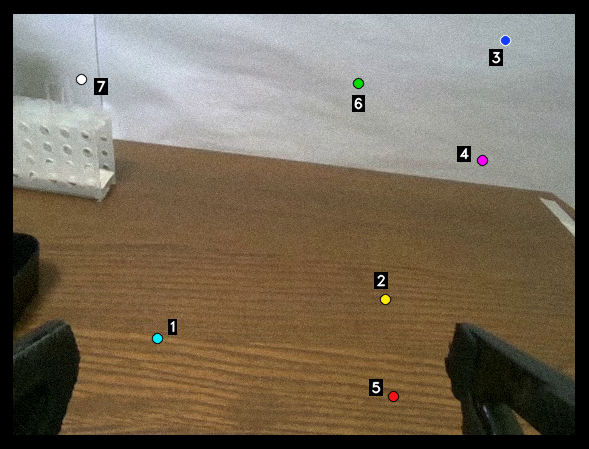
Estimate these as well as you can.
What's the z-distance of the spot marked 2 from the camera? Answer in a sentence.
The spot marked 2 is at a depth of 38.5 cm.
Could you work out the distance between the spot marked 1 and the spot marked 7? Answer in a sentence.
Between the spot marked 1 and the spot marked 7, the distance is 44.0 cm.
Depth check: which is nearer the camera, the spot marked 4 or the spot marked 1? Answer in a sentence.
From the camera's viewpoint, the closer of the spot marked 4 and the spot marked 1 is the spot marked 1.
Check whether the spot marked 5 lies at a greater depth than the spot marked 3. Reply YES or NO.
NO.
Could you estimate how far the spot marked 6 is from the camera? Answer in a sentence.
The distance between the lens and the spot marked 6 is 57.5 cm.
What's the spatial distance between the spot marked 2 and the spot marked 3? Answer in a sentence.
Taking depth into account, the spot marked 2 and the spot marked 3 are 42.4 cm apart.
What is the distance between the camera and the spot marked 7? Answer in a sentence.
The depth of the spot marked 7 is 53.7 cm.
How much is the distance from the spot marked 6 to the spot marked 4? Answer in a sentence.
Measured in 3D, the distance from the spot marked 6 to the spot marked 4 is 25.5 cm.
